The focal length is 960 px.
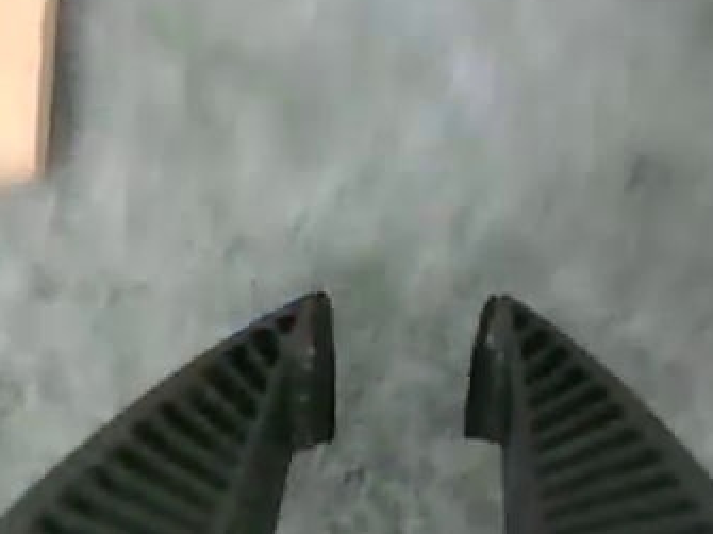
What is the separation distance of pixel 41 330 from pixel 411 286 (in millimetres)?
52

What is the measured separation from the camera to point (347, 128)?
0.141m

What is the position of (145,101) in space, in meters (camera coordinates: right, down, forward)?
(-0.030, -0.024, 0.137)

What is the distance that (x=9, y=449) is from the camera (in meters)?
0.133

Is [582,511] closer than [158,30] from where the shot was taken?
Yes

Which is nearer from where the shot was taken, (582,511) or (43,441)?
(582,511)

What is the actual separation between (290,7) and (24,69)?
0.126 ft

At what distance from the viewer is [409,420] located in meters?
0.141

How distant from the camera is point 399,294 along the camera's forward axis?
0.141 meters

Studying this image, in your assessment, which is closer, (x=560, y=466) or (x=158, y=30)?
(x=560, y=466)

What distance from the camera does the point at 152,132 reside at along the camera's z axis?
0.137 metres

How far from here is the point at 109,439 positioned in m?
0.101

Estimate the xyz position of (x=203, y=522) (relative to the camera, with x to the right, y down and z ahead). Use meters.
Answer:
(-0.014, 0.024, 0.093)

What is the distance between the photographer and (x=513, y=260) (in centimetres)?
14.4

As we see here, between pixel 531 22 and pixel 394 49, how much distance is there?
2.3 cm

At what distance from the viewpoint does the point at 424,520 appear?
0.140 metres

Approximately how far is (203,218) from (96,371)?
0.025m

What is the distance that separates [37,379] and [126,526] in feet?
0.158

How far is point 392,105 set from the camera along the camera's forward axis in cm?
14.2

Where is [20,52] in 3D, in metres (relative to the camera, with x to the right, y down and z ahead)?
(-0.044, -0.028, 0.127)
